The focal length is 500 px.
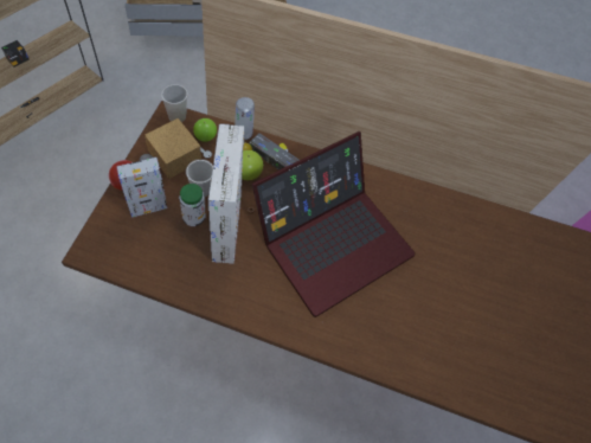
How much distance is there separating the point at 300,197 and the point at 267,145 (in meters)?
0.230

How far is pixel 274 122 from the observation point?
6.546ft

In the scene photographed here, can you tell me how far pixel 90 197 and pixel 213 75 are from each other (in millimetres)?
858

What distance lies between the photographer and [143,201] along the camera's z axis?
1252mm

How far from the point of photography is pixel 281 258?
50.39 inches

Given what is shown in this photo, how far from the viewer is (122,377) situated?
6.218 ft

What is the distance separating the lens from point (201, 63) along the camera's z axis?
2.697 metres

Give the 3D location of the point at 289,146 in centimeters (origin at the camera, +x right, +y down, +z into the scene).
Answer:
(-1.9, -22.3, 146.4)

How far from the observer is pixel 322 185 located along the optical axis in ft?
4.247

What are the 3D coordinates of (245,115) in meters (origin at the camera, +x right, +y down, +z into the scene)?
(-0.138, -0.294, 1.356)

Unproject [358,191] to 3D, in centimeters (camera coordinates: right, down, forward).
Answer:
(16.9, -8.5, 138.4)

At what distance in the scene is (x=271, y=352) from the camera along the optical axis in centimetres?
201.1

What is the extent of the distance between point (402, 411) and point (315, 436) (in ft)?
1.105

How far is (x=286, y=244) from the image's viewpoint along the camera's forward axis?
4.261ft

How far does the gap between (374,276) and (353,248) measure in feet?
0.289

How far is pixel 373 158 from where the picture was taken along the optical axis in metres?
2.007
